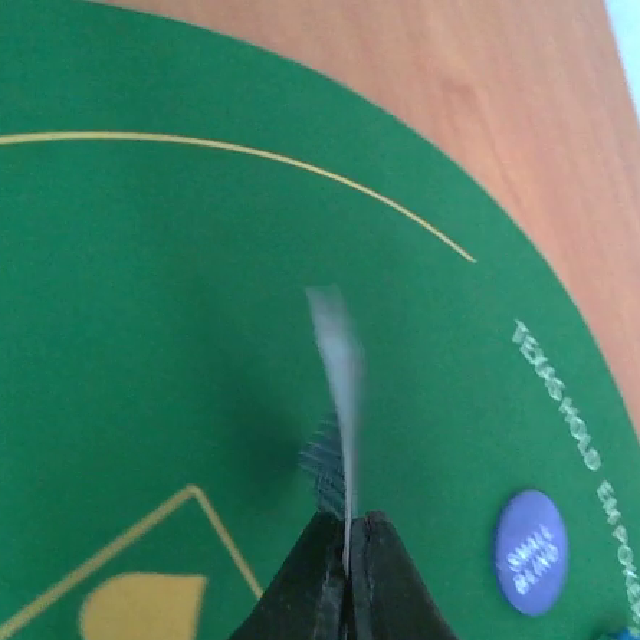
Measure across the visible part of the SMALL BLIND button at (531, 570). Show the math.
True size ≈ 4.8 cm
Opposite edges: (531, 489), (531, 616)
Size in the image = 616 − 489 = 127 px
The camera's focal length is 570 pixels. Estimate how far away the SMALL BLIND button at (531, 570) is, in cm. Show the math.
Depth = focal length × true size ÷ size in the image = 570 × 4.8 ÷ 127 = 21.5 cm
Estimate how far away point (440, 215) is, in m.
0.224
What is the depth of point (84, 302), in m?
0.134
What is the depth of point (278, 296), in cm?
17.0
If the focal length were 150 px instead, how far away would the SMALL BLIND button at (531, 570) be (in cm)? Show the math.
Depth = focal length × true size ÷ size in the image = 150 × 4.8 ÷ 127 = 5.7 cm
